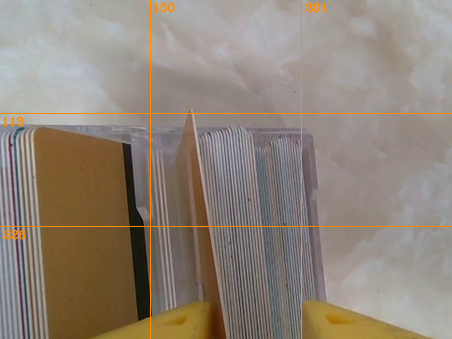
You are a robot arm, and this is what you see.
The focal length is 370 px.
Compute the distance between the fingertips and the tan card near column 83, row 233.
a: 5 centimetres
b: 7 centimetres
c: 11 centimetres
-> a
